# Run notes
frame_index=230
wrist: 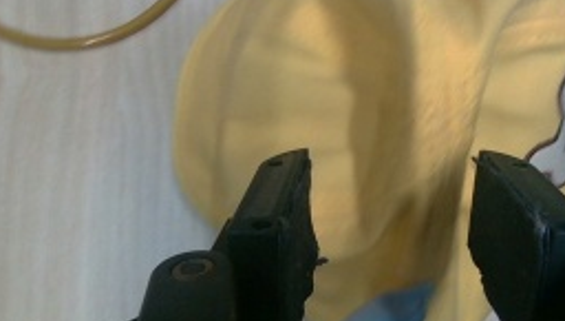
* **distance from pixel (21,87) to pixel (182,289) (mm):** 237
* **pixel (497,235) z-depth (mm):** 88
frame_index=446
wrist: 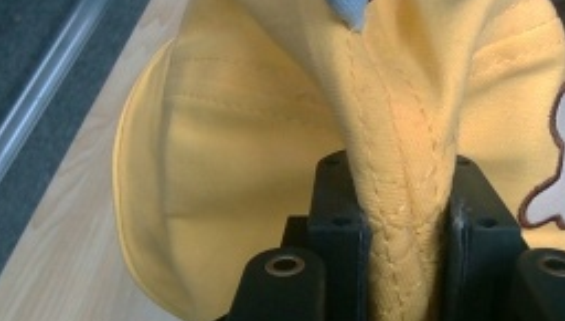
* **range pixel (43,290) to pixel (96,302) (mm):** 54
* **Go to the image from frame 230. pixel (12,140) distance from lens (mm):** 270
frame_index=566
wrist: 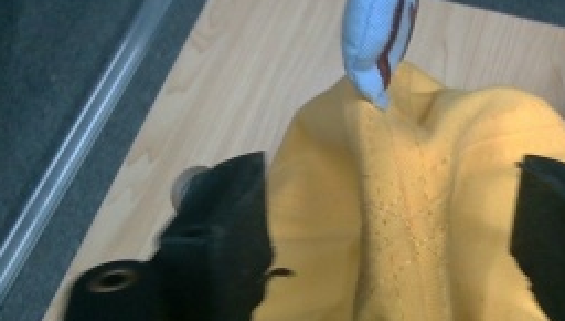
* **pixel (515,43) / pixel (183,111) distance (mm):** 316
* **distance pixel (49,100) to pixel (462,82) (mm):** 1255
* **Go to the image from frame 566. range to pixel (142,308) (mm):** 66
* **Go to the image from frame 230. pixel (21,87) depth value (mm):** 268
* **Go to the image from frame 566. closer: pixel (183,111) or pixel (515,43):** pixel (515,43)
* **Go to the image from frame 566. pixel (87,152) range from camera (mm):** 1297
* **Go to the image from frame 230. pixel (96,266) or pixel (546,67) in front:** pixel (546,67)
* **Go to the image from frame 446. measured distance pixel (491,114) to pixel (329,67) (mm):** 57
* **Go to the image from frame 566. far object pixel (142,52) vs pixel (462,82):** pixel (142,52)
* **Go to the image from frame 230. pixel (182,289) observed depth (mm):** 71
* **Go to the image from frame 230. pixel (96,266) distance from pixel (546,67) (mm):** 235
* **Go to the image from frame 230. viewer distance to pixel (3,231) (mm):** 272
